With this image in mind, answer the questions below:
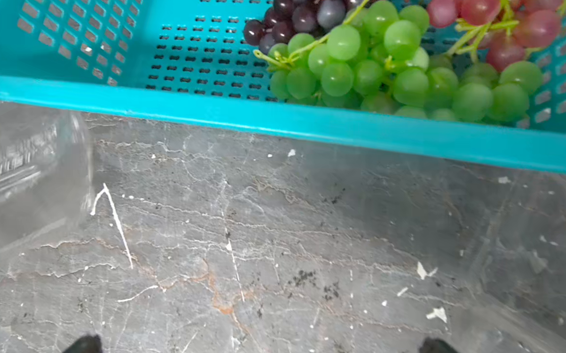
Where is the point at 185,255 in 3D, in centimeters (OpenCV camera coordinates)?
(-7.1, 5.3, 23.6)

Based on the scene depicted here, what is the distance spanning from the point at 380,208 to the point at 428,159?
45 mm

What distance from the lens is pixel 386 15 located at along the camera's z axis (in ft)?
0.602

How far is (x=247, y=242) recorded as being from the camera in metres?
0.233

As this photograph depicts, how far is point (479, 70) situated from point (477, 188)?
0.070m

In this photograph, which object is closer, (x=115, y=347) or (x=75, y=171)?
(x=115, y=347)

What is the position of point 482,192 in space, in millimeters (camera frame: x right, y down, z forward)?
(128, 10, 220)

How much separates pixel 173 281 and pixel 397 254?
0.509ft

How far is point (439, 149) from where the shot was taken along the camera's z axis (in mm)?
124

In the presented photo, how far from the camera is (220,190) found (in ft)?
0.798

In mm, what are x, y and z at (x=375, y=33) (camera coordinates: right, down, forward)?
(51, -75, 184)

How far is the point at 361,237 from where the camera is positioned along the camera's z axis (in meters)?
0.223

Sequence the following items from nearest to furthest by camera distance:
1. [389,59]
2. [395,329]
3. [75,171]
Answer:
[389,59], [395,329], [75,171]

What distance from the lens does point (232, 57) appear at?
0.263 metres

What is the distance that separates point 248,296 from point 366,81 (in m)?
0.150

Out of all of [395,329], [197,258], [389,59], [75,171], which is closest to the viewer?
[389,59]

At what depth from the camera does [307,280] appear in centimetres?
22.2

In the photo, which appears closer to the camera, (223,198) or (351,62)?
(351,62)

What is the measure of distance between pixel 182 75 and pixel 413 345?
245mm

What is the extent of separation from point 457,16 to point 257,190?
6.32 inches

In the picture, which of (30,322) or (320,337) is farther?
(30,322)

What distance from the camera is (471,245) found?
214 mm

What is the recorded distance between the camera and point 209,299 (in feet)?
0.747
